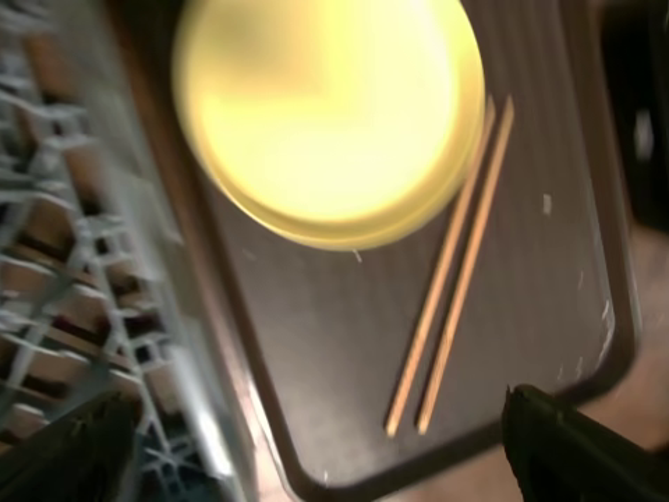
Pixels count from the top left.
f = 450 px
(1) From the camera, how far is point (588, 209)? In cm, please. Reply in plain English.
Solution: Maybe 35.4 centimeters.
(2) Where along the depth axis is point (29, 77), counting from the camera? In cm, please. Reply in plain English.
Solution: Depth: 22.8 centimeters.
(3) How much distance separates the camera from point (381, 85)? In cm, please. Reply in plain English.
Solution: Around 29.1 centimeters.
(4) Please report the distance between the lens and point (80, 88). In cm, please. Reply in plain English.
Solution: It's about 23.7 centimeters away.
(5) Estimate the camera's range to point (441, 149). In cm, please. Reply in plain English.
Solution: Roughly 30.0 centimeters from the viewpoint.
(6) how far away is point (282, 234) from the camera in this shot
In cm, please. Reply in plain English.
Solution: About 26.7 centimeters from the camera.
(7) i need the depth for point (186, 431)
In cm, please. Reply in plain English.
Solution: That's 27.6 centimeters.
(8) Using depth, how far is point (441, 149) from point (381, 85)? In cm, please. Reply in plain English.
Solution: roughly 5.7 centimeters
